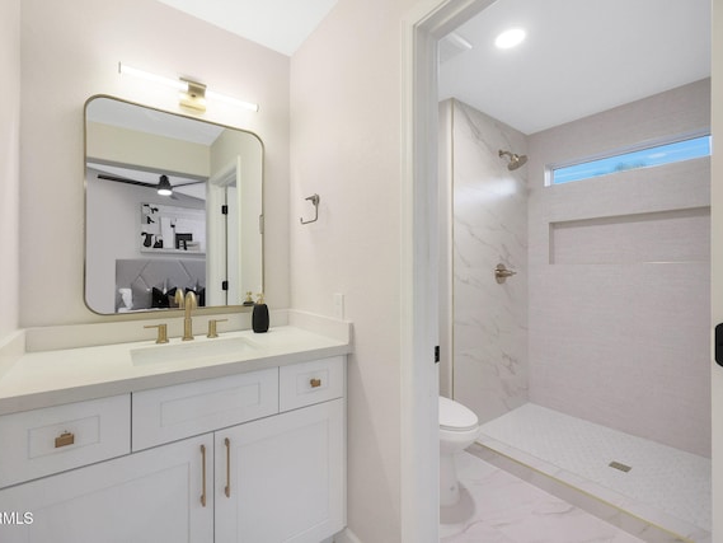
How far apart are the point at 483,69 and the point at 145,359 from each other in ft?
7.89

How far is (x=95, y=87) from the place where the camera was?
1392mm

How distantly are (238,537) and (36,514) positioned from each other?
0.60 meters

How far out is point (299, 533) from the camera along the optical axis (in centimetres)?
129

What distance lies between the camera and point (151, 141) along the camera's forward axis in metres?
1.54

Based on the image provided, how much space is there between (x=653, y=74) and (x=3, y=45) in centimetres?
323

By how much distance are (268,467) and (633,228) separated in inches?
114

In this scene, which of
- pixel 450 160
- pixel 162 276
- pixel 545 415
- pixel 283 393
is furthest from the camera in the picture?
pixel 545 415

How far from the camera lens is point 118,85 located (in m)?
1.45

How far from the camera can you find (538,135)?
2994 mm

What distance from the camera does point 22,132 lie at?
1.24 metres

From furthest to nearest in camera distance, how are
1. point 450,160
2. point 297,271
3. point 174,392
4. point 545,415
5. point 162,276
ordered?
point 545,415 > point 450,160 > point 297,271 > point 162,276 > point 174,392

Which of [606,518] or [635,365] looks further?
[635,365]

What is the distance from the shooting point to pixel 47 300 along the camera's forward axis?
50.9 inches

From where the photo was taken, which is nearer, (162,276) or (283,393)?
(283,393)

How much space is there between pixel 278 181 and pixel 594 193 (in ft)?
7.96

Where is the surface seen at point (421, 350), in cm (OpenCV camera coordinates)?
(21, 28, 117)

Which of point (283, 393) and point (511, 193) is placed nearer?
point (283, 393)

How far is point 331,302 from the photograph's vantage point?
1592mm

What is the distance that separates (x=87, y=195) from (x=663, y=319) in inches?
137

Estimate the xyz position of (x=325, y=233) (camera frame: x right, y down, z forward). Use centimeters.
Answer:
(-18, -19, 162)

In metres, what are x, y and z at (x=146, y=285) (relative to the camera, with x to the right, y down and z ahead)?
(-1.01, 0.07, 1.52)

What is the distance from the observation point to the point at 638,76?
2.18 meters
